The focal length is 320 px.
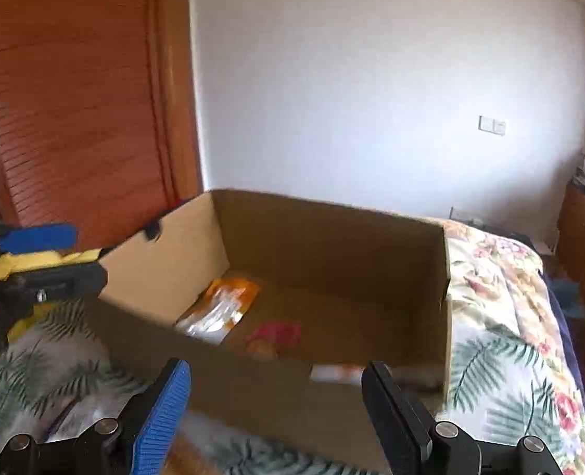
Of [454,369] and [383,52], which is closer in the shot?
[454,369]

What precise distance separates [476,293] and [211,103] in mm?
2059

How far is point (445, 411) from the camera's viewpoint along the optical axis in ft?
0.836

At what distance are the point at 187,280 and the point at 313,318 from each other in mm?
167

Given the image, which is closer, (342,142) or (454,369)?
(454,369)

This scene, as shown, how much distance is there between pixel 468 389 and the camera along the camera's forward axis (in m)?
0.276

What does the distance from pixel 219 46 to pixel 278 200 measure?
80.08 inches

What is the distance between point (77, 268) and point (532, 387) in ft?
1.443

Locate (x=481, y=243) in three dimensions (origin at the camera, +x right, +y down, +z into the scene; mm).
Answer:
(733, 2, 1092)

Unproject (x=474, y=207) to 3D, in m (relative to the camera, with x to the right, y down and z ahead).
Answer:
(1.171, -0.228, 1.829)

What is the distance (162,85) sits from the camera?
3.662ft

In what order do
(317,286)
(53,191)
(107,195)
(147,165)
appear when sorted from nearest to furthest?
(317,286) < (53,191) < (107,195) < (147,165)

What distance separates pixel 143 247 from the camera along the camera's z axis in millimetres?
323

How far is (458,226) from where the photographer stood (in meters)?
1.198

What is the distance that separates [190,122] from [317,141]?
899 millimetres

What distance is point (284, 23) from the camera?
1.704 metres

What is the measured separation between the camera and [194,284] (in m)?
0.406

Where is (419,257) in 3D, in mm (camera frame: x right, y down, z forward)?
(149, 20, 357)

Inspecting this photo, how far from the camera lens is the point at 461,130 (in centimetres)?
165.8

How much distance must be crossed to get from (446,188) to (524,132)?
0.653 meters

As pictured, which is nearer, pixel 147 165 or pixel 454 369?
pixel 454 369

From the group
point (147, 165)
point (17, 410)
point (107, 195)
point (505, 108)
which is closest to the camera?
point (17, 410)

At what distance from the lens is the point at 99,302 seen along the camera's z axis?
0.745 feet
